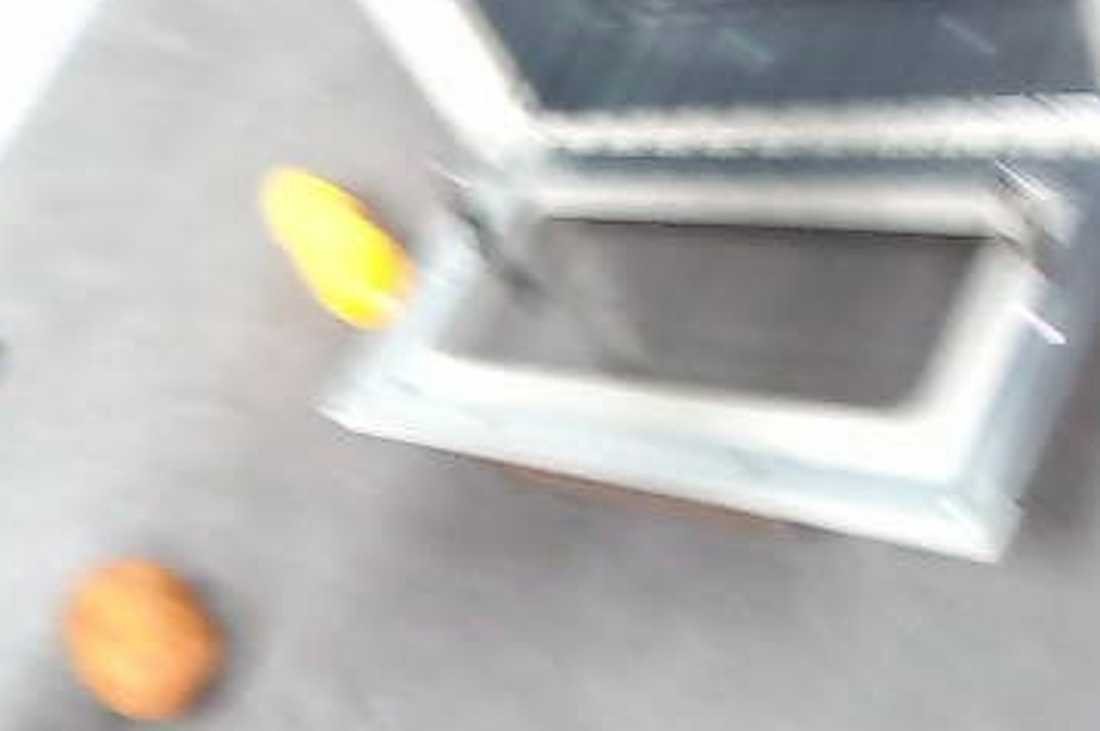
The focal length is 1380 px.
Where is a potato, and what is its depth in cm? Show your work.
Location: (145, 640)
Edge pixels: (81, 578), (200, 698)
Apparent span = √((200 - 81)² + (698 - 578)²) = 169 px
Real span ≈ 7.7 cm
Depth = focal length × real span / apparent span = 1380 × 7.7 / 169 = 62.9 cm
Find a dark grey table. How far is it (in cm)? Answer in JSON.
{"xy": [695, 707], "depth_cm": 50.2}
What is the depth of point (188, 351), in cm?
77.1
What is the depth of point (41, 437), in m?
0.803
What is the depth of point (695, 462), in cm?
50.9
